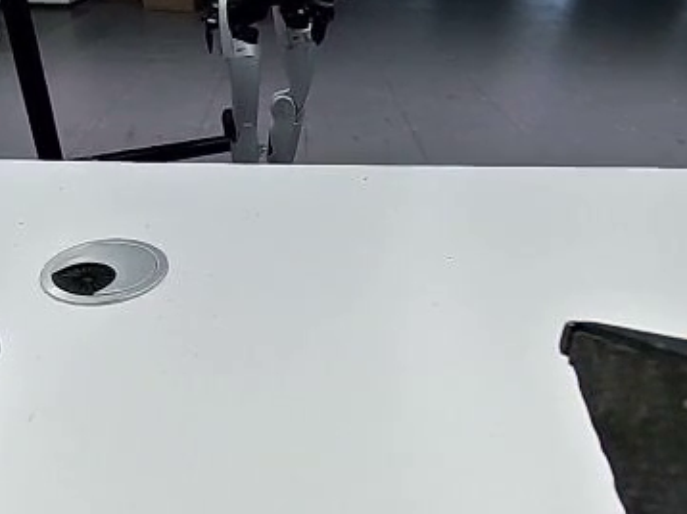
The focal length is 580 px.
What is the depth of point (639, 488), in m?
0.079
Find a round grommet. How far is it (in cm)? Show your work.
Position in the image: (94, 273)
Endpoints: (40, 277), (168, 266)
Apparent size = sqrt((168 - 40)^2 + (277 - 266)^2) = 128 px
True size: about 6.1 cm
Distance = focal length * true size / apparent size = 580 * 6.1 / 128 = 27.6 cm
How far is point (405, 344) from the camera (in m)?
0.240
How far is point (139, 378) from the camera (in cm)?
22.3
